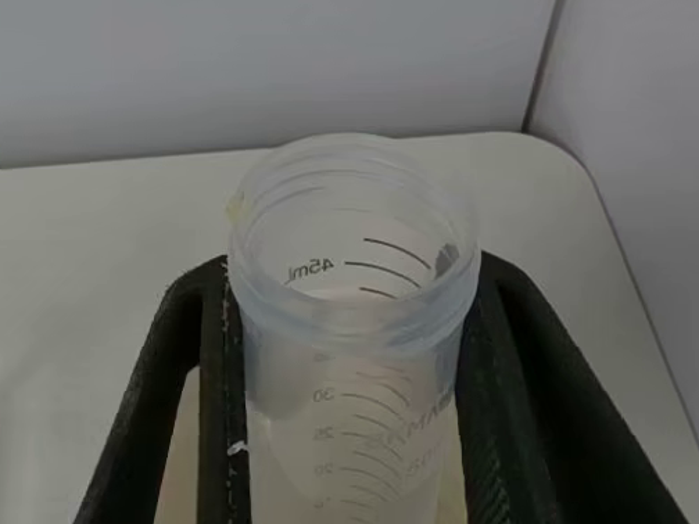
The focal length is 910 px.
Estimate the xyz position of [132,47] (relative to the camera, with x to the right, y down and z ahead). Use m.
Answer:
(-0.072, -0.070, 0.299)

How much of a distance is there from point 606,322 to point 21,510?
176mm

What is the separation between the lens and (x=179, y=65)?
30.8 centimetres

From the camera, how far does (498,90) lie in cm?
33.8

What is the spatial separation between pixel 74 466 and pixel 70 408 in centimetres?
1.9

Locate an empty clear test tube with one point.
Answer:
[351, 397]

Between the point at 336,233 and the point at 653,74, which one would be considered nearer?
the point at 336,233

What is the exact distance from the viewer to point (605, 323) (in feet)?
0.902

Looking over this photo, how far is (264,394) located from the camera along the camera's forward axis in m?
0.118

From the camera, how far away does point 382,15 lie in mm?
307

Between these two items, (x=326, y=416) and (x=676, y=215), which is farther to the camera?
(x=676, y=215)

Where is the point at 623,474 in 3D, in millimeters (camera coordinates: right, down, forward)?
(27, 21, 92)

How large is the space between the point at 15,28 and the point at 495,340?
0.760 ft

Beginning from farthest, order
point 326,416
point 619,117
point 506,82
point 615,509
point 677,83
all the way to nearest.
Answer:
point 506,82, point 619,117, point 677,83, point 326,416, point 615,509

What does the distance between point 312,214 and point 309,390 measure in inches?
1.03

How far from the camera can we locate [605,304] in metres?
0.279

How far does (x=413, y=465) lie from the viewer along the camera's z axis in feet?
0.414

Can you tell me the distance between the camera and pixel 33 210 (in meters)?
0.295
